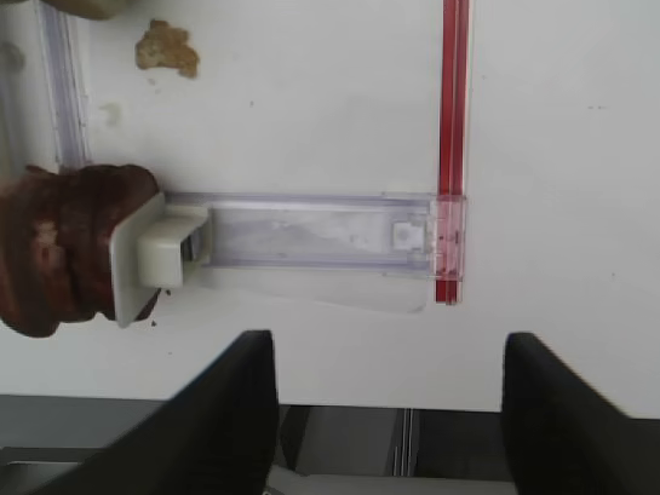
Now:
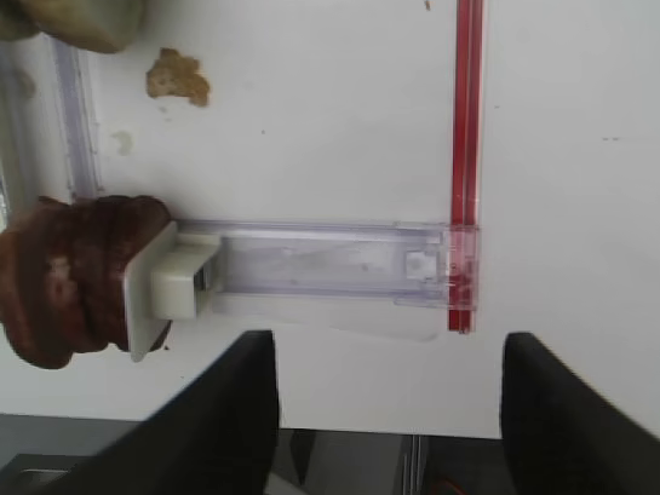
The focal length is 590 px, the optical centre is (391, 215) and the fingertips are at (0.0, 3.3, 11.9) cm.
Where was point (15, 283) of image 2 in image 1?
[1, 247]
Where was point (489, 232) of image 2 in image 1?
[476, 202]
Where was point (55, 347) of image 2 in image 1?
[40, 315]
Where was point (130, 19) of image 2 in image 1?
out of view
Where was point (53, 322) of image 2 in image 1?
[39, 289]
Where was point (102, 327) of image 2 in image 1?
[88, 294]
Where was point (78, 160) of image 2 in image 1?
[66, 132]
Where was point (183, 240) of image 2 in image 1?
[171, 211]
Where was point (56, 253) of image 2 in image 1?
[43, 218]
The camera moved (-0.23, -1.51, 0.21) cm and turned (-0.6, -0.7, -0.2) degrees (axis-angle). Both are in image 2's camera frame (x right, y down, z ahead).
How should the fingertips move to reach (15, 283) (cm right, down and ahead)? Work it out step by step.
In image 1: (1, 247)
Lens distortion: small
With the camera's turn undone = (1, 247) rotated by (0.6, 0.7, 0.2) degrees = (11, 239)
Shift in y = 239 - 283 = -44 px
Pixels from centre = 239 - 215 = 24 px
Depth = (focal length × move down - pixels from centre × move ahead) / shift = (590 × (-1.51) - 24 × 0.21) / (-44) = (-890.9 - 5.04) / (-44) = -895.94 / (-44) = 20.4 cm
Right of the camera ≈ -12.8 cm
Down from the camera ≈ 2.3 cm
From the fingertips = (right, down, depth) - fingertips = (-12.8, 2.3, 20.4) - (0.0, 3.3, 11.9) = (-12.8, -1.0, 8.5) cm
Between the fingers? no
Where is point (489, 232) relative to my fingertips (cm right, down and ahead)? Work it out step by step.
In image 1: (476, 202)
Lens distortion: small
With the camera's turn undone = (476, 202) rotated by (0.6, 0.7, 0.2) degrees = (483, 196)
Shift in y = 196 - 232 = -36 px
Pixels from centre = 196 - 215 = -19 px
Depth = (focal length × move down - pixels from centre × move ahead) / shift = (590 × (-1.51) - (-19) × 0.21) / (-36) = (-890.9 - (-3.99)) / (-36) = -886.91 / (-36) = 24.6 cm
Right of the camera = (x - centre x) × depth / focal length = (489 - 391) × 24.6 / 590 = 4.1 cm
Down from the camera = (y - centre y) × depth / focal length = (232 - 215) × 24.6 / 590 = 0.7 cm
From the fingertips = (right, down, depth) - fingertips = (4.1, 0.7, 24.6) - (0.0, 3.3, 11.9) = (4.1, -2.6, 12.7) cm
Between the fingers? no
